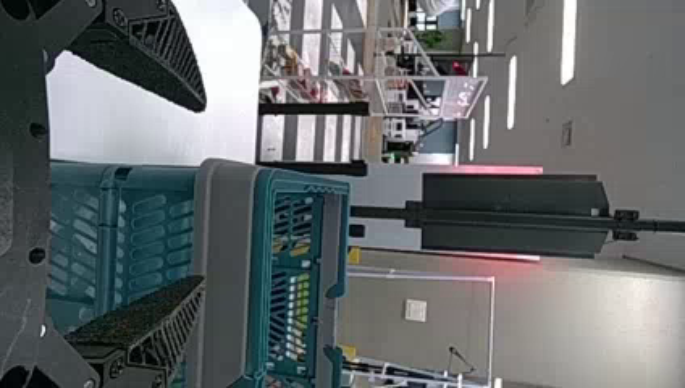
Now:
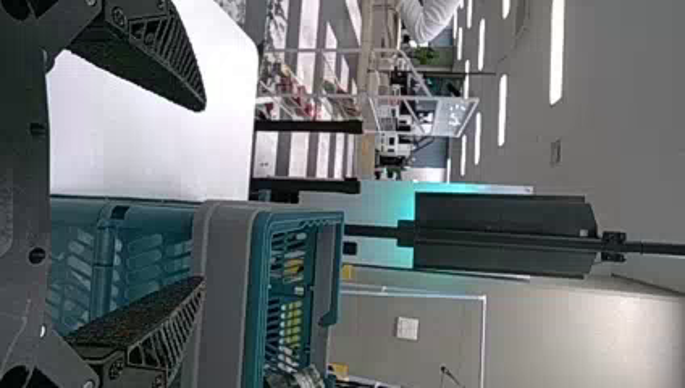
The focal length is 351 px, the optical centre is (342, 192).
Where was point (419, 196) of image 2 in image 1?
[426, 177]
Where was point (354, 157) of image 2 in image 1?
[361, 142]
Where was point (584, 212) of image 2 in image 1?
[595, 191]
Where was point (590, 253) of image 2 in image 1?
[602, 231]
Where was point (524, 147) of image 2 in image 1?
[534, 130]
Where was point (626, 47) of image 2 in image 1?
[642, 22]
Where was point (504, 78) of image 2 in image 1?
[514, 59]
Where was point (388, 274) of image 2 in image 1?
[395, 256]
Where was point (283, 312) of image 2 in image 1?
[290, 285]
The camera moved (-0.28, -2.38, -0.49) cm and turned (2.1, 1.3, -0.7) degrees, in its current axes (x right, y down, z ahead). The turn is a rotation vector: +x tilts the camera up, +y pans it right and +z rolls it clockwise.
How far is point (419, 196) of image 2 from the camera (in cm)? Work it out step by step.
Same point in image 1: (426, 177)
Lens distortion: small
With the camera's turn undone = (426, 177) rotated by (-2.1, -1.3, 0.7) degrees = (418, 191)
Parallax in y = 191 - 196 = -5 px, too small to triangulate
Depth by eye ≈ 154.2 cm
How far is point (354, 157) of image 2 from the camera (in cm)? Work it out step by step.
Same point in image 1: (361, 142)
Lens distortion: small
With the camera's turn undone = (361, 142) rotated by (-2.1, -1.3, 0.7) degrees = (353, 155)
Parallax in y = 155 - 157 = -2 px, too small to triangulate
Depth by eye ≈ 560.3 cm
